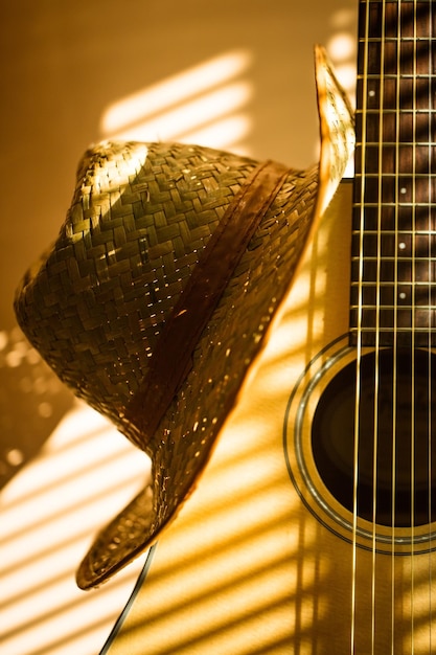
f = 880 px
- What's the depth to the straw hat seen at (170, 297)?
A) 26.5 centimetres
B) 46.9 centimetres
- B) 46.9 centimetres
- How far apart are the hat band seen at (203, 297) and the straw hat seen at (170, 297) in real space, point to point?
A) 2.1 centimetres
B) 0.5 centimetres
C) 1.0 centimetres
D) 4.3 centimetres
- A) 2.1 centimetres
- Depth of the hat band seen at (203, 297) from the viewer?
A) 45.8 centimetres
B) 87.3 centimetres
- A) 45.8 centimetres
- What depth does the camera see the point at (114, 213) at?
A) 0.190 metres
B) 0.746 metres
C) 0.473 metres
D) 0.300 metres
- C) 0.473 metres
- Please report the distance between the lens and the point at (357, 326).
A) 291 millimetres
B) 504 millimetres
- B) 504 millimetres
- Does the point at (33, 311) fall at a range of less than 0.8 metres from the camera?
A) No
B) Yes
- B) Yes
